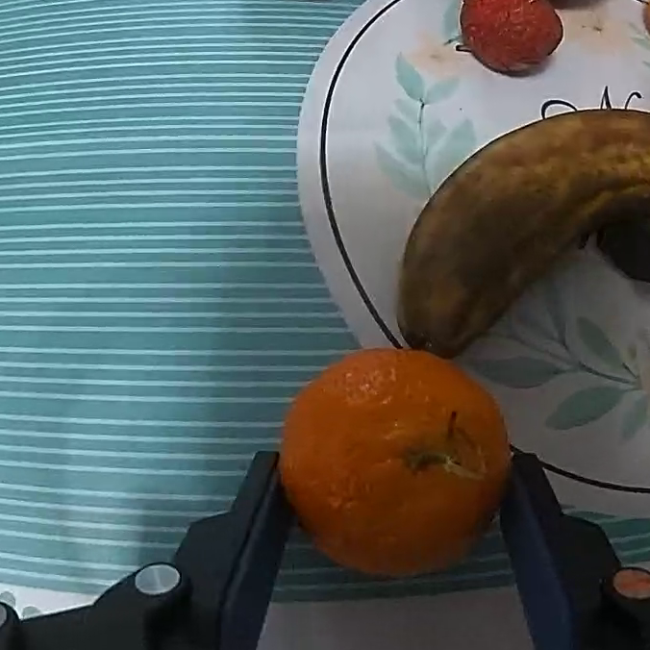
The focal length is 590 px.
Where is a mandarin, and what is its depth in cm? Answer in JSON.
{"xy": [394, 459], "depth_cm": 9.5}
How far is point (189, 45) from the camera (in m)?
0.160
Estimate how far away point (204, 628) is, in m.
0.069
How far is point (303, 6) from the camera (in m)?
0.171
